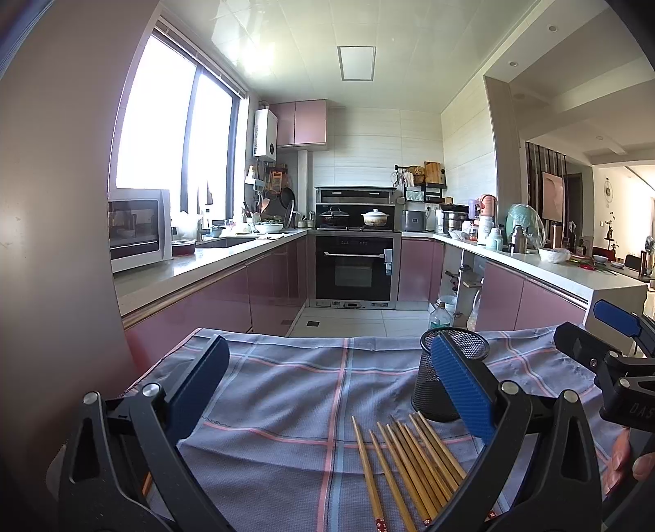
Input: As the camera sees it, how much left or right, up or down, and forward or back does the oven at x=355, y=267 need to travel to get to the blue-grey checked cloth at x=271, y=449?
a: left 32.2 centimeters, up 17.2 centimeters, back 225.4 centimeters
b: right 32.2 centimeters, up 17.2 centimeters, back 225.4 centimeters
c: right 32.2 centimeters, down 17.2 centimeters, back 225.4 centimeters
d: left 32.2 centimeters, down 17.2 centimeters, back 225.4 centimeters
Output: d: left 32.2 centimeters, down 17.2 centimeters, back 225.4 centimeters
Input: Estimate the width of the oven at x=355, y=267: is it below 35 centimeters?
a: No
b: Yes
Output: a: No
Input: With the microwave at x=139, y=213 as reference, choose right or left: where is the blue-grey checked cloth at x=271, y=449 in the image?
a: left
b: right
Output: b: right
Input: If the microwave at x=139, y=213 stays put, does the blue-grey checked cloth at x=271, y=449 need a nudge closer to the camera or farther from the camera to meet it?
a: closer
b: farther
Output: b: farther
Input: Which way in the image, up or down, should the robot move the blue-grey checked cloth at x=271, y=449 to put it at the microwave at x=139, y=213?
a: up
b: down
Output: a: up
